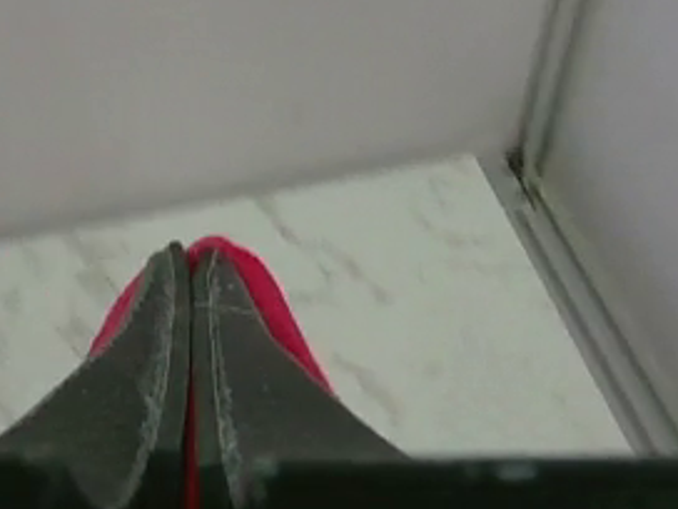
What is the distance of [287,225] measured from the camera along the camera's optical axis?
82.3 cm

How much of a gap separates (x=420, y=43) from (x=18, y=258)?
14.67 inches

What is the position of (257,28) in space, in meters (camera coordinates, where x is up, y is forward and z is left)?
(0.169, 0.717, 0.060)

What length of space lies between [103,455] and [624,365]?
0.73 m

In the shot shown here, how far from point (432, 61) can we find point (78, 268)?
0.34 metres

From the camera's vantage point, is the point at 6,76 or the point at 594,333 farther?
the point at 594,333

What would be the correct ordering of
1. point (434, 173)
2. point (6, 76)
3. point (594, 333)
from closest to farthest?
point (6, 76), point (594, 333), point (434, 173)

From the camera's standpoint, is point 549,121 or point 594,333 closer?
point 594,333

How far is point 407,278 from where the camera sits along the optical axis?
2.617 ft

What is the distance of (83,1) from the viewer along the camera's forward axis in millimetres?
650

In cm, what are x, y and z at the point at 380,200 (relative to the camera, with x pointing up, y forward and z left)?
(4.7, 84.3, -3.4)

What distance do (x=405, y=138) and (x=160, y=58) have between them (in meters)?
0.25

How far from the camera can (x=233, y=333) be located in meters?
0.11

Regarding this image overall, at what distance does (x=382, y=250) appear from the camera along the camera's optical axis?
812mm

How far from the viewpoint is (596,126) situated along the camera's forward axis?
809 mm

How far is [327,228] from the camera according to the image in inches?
32.42

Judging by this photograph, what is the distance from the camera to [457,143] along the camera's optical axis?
2.921 ft

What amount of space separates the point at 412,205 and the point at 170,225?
0.673 ft

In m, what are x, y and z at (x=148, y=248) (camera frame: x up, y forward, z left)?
(0.005, 0.803, 0.158)

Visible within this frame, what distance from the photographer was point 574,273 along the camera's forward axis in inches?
32.14

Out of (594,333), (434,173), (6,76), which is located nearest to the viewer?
(6,76)

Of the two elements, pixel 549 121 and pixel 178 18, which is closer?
pixel 178 18

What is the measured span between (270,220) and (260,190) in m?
0.04
